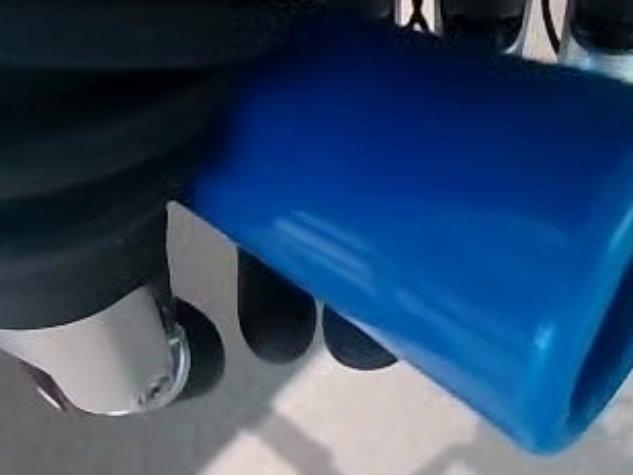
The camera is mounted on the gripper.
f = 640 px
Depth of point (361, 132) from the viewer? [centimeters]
approx. 6.7 centimeters
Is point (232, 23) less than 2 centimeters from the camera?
no
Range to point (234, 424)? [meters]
approx. 0.404 meters
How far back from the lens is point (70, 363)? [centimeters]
approx. 8.7 centimeters
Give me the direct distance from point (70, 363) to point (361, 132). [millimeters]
approx. 49 millimeters
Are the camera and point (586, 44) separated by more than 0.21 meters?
no
